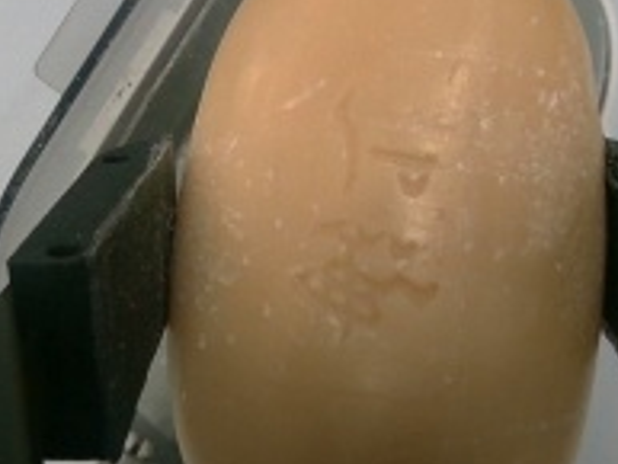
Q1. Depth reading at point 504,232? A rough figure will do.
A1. about 8 cm

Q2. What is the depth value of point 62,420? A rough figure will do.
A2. about 8 cm

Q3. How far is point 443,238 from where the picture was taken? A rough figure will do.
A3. about 8 cm

